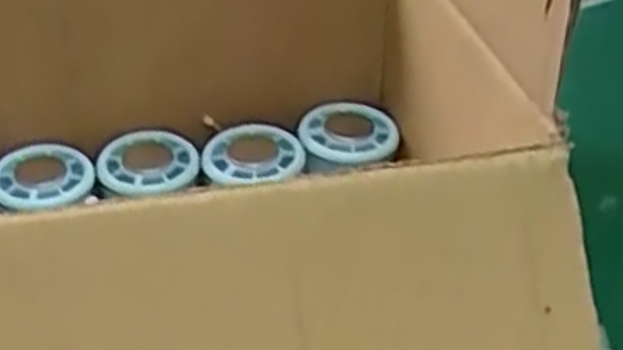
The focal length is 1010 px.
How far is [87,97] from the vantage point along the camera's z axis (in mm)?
578

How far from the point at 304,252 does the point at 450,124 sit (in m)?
0.211

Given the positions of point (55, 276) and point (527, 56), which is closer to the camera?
point (55, 276)

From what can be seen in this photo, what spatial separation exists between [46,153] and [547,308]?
308 mm

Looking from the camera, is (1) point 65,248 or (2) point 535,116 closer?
(1) point 65,248

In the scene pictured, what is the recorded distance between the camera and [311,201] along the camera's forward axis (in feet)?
1.190

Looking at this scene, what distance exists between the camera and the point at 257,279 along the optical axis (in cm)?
36.4

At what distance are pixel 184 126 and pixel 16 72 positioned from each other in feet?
0.335

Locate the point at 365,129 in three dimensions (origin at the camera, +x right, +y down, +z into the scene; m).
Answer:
(0.031, -0.026, 0.578)

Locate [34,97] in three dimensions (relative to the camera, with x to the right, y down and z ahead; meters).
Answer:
(-0.162, -0.045, 0.586)

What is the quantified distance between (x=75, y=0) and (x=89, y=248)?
8.61 inches

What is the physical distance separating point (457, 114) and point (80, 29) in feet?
0.687

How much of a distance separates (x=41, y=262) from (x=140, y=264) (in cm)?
3.4

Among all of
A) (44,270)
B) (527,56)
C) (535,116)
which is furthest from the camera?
(527,56)

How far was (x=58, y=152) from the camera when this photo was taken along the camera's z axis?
0.565 meters

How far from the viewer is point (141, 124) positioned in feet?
1.903

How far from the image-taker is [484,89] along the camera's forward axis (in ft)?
1.587

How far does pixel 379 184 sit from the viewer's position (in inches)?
14.49

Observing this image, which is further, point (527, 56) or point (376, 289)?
point (527, 56)

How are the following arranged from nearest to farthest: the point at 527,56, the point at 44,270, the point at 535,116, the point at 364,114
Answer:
the point at 44,270 → the point at 535,116 → the point at 527,56 → the point at 364,114

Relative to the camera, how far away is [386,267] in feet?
1.184

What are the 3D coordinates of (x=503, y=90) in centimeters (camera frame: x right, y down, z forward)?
(8.7, -3.8, 46.4)

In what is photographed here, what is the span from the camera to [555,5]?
0.389 meters
